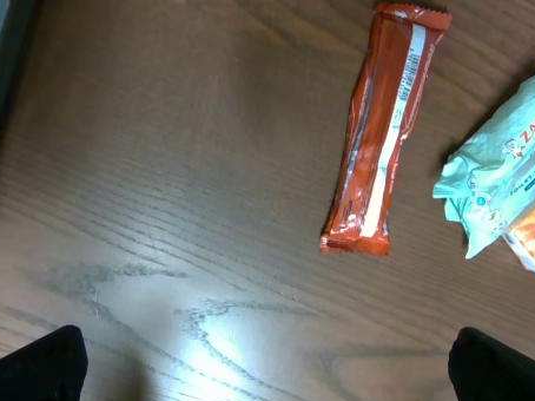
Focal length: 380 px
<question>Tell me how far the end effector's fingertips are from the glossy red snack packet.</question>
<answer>Roughly 24.3cm</answer>
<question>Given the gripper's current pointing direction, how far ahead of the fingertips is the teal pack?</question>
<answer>Roughly 17.3cm</answer>
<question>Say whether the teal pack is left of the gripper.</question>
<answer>No</answer>
